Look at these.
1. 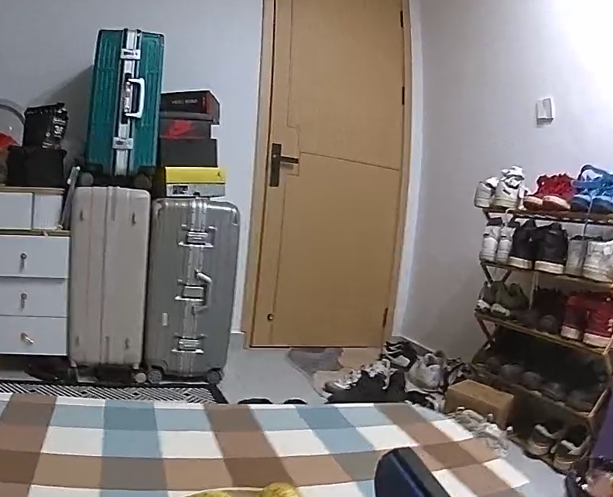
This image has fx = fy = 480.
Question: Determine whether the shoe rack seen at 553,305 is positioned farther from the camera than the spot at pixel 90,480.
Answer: yes

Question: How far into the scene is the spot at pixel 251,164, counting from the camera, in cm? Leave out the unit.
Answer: 278

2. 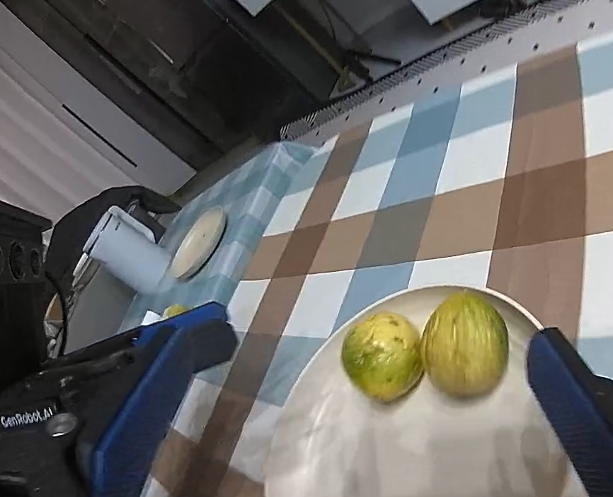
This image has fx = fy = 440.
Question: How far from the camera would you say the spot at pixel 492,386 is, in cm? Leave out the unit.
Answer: 20

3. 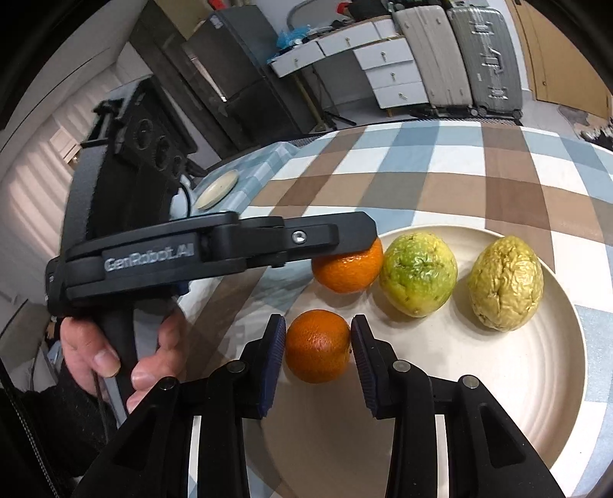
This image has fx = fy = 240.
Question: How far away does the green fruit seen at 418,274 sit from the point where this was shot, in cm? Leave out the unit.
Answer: 12

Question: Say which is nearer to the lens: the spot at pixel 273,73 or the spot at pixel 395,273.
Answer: spot at pixel 395,273

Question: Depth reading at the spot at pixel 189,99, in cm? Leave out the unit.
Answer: 188

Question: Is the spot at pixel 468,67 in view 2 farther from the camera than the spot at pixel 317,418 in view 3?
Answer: yes

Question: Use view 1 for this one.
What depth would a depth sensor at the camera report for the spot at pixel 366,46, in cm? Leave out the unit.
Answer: 303

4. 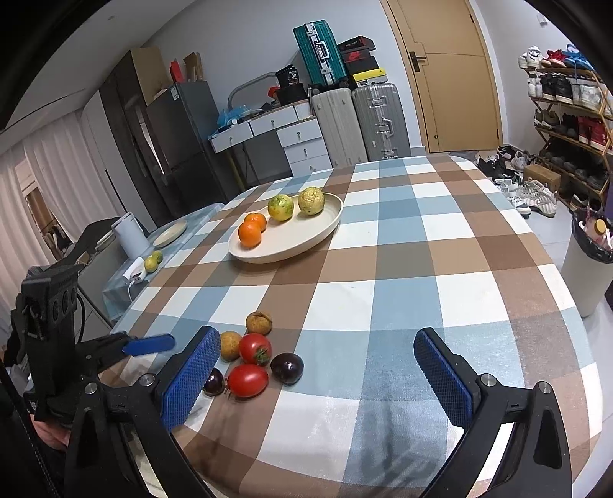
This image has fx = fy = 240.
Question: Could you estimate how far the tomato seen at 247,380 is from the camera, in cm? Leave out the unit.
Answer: 17

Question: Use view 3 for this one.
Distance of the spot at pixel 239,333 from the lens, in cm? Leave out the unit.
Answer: 21

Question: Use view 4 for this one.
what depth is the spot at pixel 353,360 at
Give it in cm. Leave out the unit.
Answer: 19

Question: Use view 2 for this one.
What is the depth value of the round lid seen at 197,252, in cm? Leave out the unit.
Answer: 99

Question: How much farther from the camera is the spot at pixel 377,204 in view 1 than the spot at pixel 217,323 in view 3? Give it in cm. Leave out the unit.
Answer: 291

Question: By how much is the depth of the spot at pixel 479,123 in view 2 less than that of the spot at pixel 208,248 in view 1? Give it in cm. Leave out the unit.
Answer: 174

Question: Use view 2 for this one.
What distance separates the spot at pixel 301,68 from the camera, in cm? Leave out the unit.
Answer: 209

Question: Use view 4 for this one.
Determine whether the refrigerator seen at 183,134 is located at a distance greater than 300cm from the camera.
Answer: no

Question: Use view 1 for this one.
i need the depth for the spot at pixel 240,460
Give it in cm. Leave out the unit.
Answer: 56

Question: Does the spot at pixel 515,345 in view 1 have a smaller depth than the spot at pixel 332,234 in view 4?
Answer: no

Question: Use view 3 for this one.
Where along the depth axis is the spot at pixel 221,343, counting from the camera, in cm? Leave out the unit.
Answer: 22

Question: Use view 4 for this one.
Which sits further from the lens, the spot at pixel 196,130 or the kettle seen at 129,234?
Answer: spot at pixel 196,130

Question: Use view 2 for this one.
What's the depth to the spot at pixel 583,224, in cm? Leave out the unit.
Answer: 23

